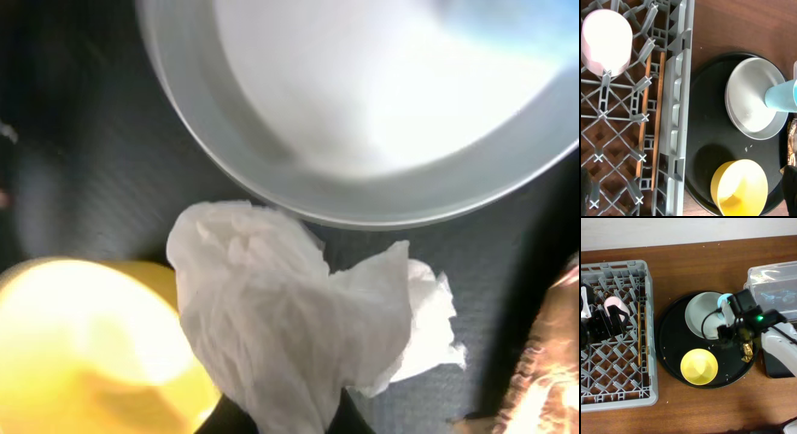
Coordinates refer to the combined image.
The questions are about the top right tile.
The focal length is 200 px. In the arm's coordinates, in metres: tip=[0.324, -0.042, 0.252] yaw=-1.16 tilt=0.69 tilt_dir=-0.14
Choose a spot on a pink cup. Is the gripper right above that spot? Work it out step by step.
Pink cup: pixel (606, 42)
Going straight down, the gripper lands at: (625, 144)
Offset right in the picture ≈ -0.040 m
Offset up in the picture ≈ 0.130 m
Picture right, in the arm's axes = (cos(yaw), sin(yaw)) = (cos(-1.16), sin(-1.16)) = (0.399, -0.917)
Picture up, in the arm's axes = (-sin(yaw), cos(yaw)) = (0.917, 0.399)
Move = offset right × picture right + offset up × picture up = -0.040 × (0.399, -0.917) + 0.130 × (0.917, 0.399) = (0.103, 0.089) m
New position = tip + move = (0.324, -0.042) + (0.103, 0.089) = (0.427, 0.047) m
Distance to move = √(0.103² + 0.089²) = 0.136 m
Lined up (within 0.02 m)? 0.136 ≥ 0.02, so no
